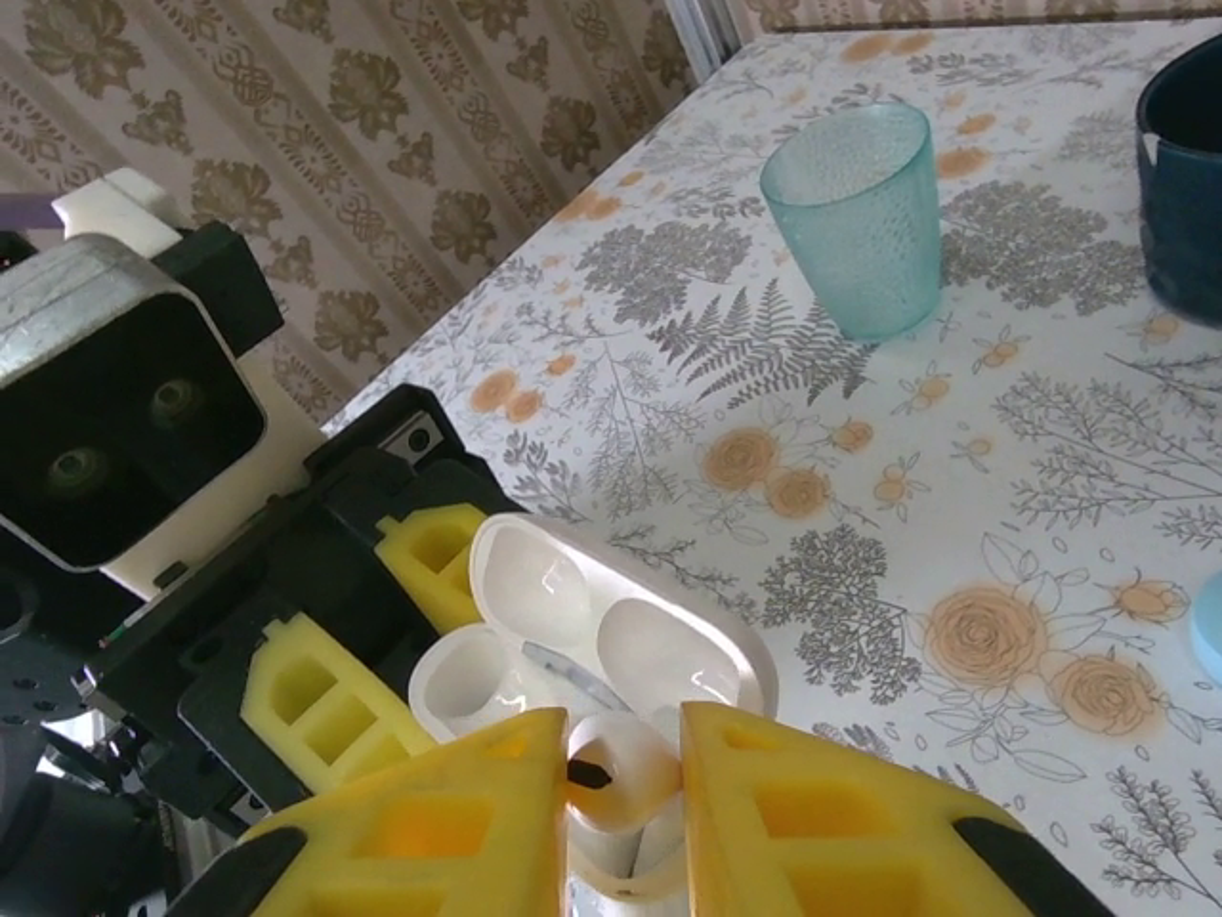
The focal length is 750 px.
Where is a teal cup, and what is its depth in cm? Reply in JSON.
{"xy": [884, 268], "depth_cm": 34.4}
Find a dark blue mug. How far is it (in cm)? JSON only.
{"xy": [1177, 106], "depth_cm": 29.7}
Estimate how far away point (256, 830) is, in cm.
6.4
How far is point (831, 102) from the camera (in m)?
0.567
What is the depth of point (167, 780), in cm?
15.3
